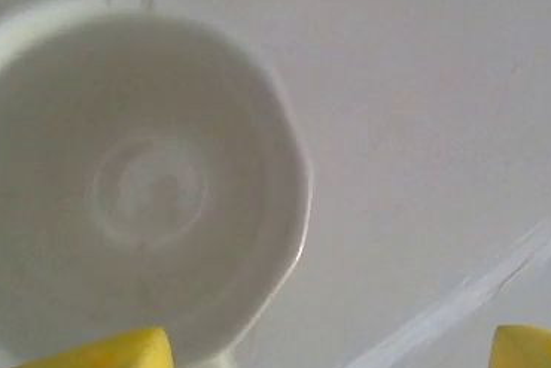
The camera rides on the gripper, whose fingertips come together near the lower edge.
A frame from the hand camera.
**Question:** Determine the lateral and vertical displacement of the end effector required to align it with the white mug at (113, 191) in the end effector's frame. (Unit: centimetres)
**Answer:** Left by 8.2cm, then down by 4.3cm

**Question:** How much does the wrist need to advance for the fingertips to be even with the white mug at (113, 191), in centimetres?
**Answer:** Around 12.3cm

